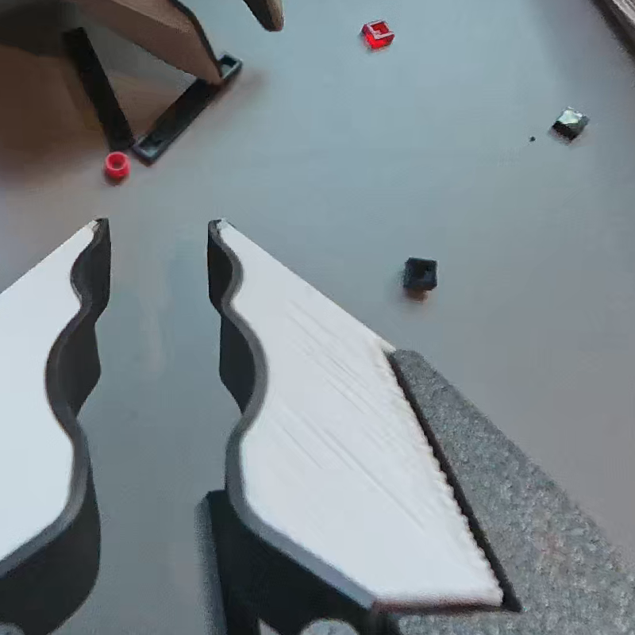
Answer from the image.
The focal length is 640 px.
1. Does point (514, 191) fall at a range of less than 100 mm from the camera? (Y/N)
N
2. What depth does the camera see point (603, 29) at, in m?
Roughly 0.247 m
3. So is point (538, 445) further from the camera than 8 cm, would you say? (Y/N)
Y
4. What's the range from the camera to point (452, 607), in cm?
Roughly 6.9 cm
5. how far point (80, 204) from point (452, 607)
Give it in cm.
Roughly 15.2 cm
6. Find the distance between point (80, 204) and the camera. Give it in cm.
Roughly 17.9 cm
